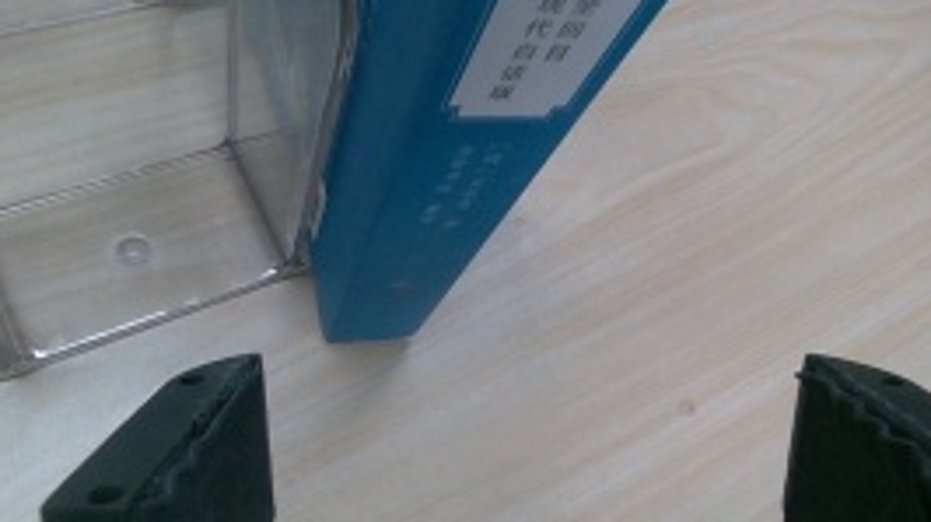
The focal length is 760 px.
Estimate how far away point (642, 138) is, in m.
0.285
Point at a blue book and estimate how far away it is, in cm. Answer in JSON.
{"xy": [502, 15], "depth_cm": 9.5}
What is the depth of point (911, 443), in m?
0.077
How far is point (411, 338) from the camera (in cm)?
23.6
